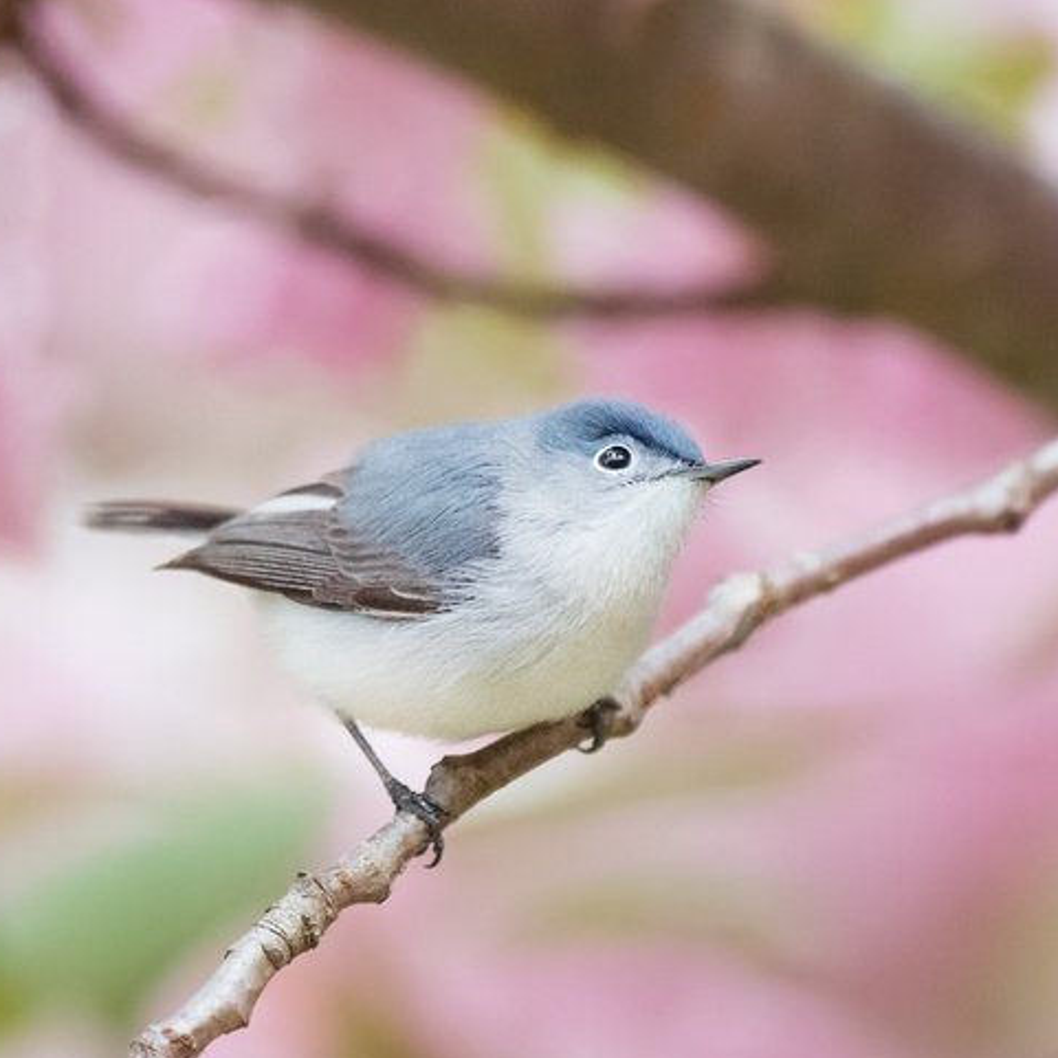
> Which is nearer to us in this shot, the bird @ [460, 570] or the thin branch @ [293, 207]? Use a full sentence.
Of the thin branch @ [293, 207] and the bird @ [460, 570], the one nearer the lens is the bird.
